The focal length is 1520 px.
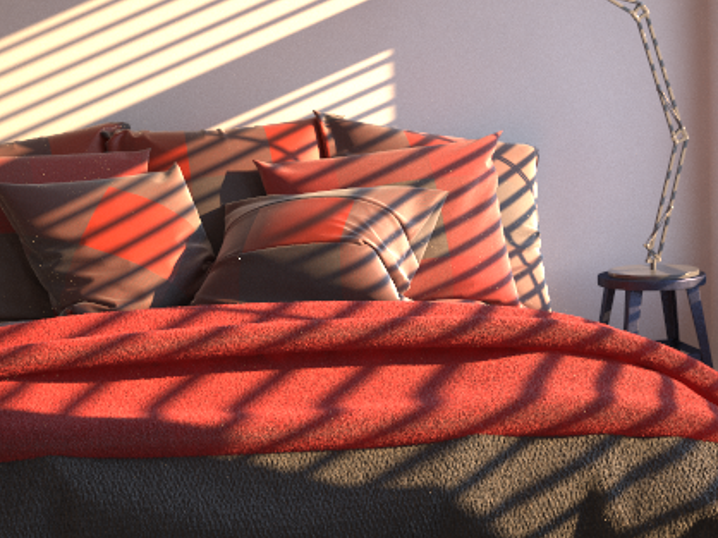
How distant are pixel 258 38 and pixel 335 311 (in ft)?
5.87

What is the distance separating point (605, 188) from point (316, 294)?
1.58 m

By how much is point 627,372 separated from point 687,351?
1845 millimetres

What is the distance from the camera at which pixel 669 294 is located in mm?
4954

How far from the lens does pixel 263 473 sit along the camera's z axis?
2.82 m

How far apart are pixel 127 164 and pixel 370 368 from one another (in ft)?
5.53

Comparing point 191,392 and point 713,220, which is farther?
point 713,220

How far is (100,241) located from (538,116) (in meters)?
1.70

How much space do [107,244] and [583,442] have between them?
1.68 meters

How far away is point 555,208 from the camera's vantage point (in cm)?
516

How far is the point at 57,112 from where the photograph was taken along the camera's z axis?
4.89 m

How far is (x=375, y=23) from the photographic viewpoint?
5.00 metres

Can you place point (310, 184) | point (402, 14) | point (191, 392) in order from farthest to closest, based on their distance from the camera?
point (402, 14) → point (310, 184) → point (191, 392)

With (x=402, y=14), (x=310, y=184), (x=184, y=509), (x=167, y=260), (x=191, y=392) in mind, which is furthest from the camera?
(x=402, y=14)

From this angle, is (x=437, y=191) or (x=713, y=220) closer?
(x=437, y=191)

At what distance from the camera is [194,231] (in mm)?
4344

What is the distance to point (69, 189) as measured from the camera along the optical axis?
4233 millimetres

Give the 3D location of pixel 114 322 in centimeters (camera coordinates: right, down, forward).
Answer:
(-54, 12, 335)

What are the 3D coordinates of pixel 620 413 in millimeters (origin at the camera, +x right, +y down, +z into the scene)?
(501, 276, 2931)

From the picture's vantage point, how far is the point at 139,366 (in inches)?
122

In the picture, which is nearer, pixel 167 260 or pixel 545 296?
pixel 167 260

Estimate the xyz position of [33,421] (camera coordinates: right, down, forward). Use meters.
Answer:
(-0.61, 0.29, 2.82)

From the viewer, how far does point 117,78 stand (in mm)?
4904
